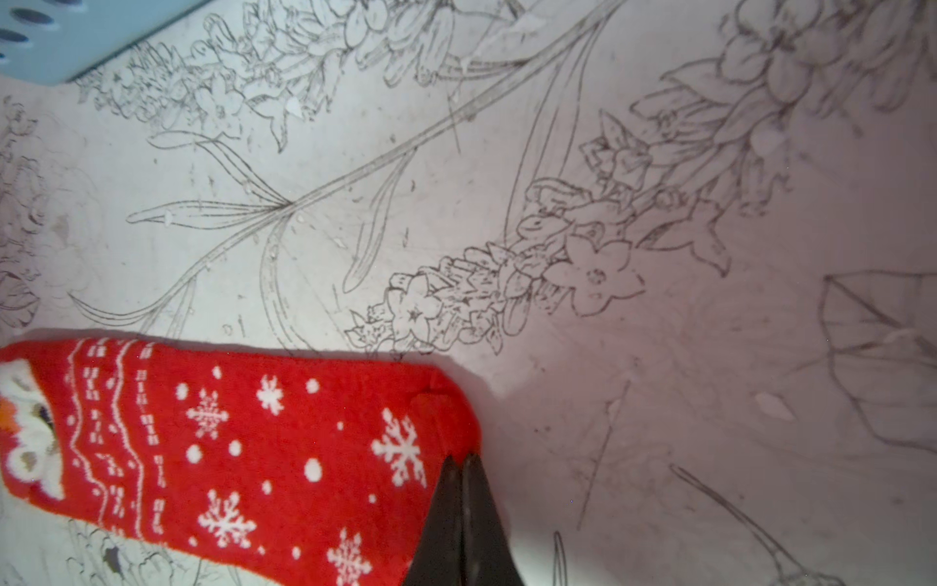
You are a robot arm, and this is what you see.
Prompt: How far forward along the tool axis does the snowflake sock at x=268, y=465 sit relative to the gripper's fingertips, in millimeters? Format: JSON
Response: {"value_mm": 16}

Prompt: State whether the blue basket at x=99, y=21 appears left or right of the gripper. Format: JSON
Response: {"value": "left"}

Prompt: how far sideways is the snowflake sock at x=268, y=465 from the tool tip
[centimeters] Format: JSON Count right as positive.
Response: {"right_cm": -7}

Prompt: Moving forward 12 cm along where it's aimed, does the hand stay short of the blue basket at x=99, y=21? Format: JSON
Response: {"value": false}

